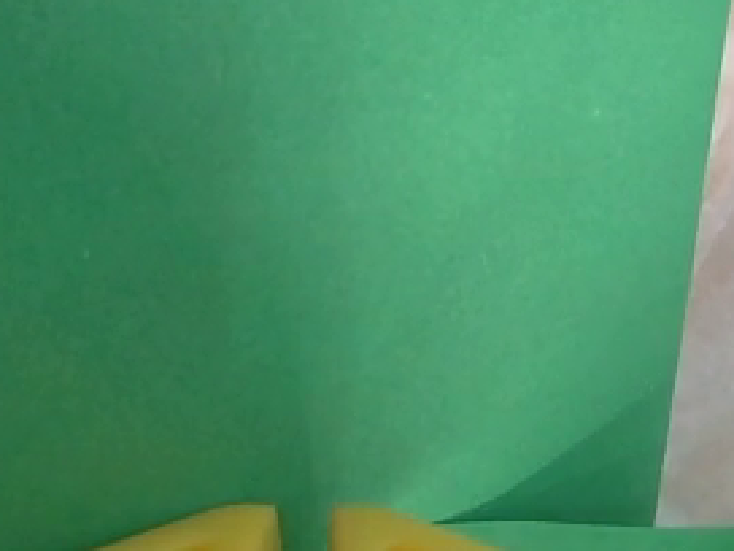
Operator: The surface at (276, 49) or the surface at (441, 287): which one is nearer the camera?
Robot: the surface at (276, 49)
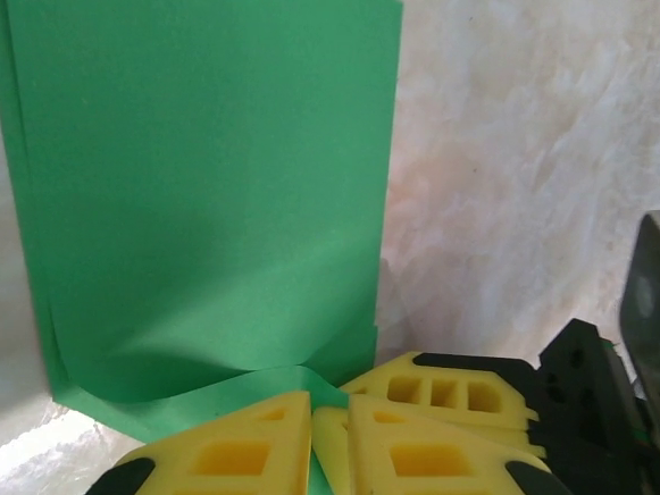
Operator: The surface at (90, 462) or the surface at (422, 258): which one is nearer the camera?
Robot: the surface at (90, 462)
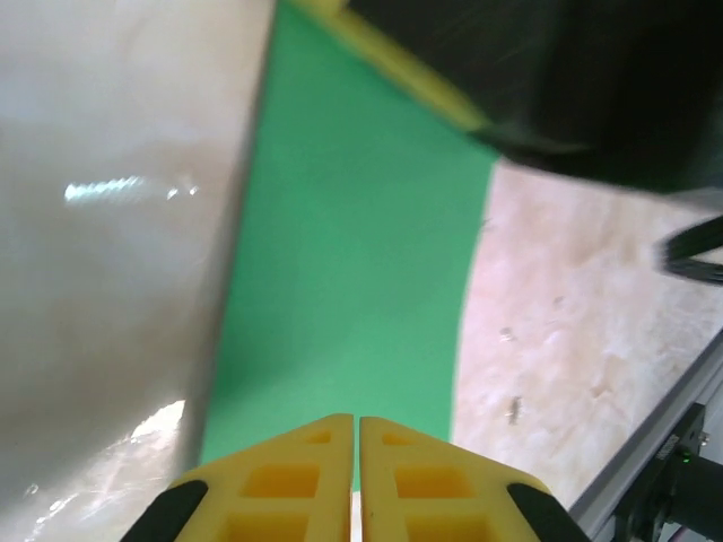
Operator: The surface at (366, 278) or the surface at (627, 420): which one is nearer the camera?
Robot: the surface at (366, 278)
